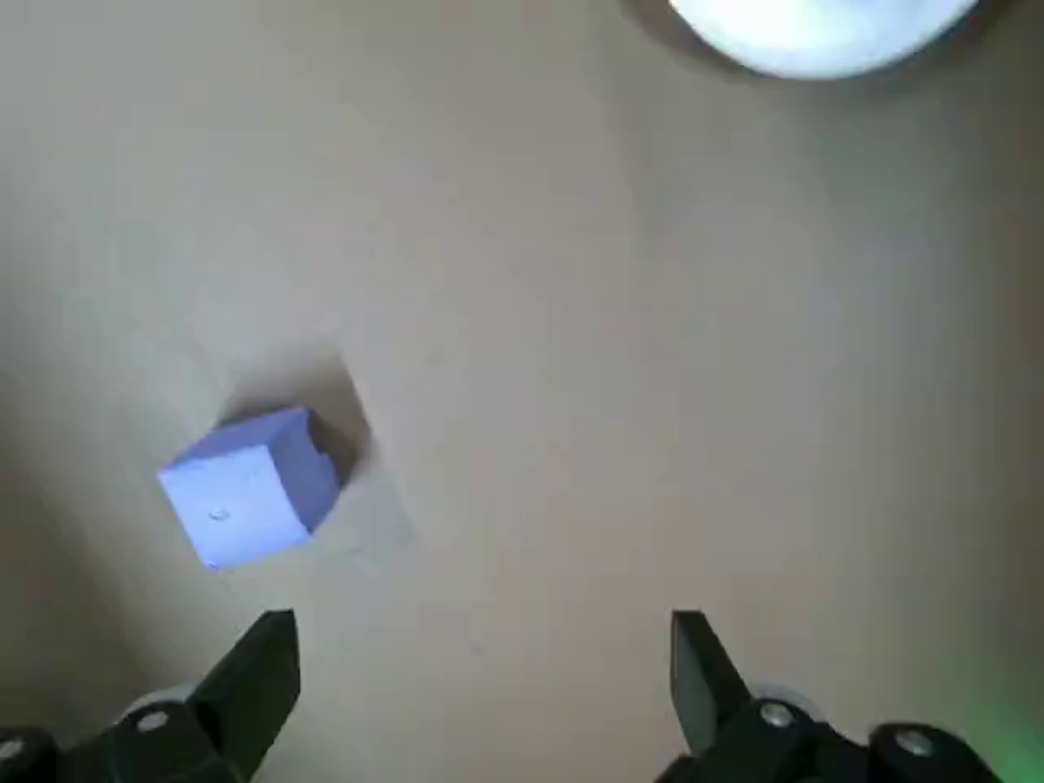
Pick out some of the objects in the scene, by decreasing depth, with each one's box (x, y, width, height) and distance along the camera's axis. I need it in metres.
1. purple cube: [158, 408, 181, 160], 0.306 m
2. white bowl: [670, 0, 307, 80], 0.295 m

